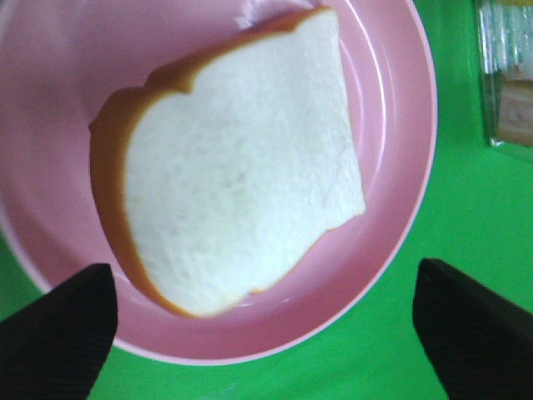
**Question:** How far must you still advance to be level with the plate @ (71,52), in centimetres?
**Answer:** 6.9 centimetres

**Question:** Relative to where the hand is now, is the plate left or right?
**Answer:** left

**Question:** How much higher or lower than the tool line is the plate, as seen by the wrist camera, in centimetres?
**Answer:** up by 6.2 centimetres

